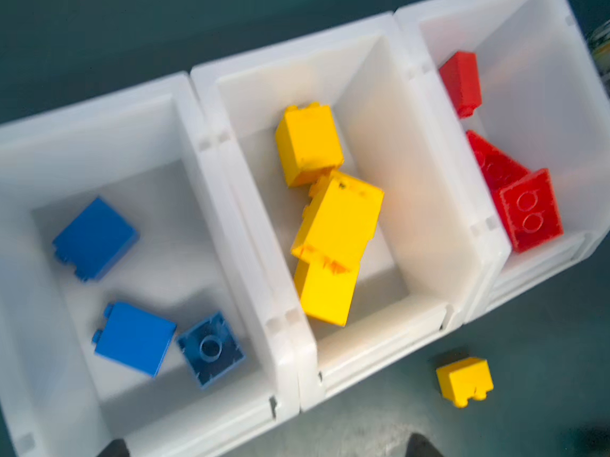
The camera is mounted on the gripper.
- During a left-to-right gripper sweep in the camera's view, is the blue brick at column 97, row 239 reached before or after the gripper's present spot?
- Before
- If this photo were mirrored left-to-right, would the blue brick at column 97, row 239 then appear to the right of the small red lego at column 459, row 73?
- Yes
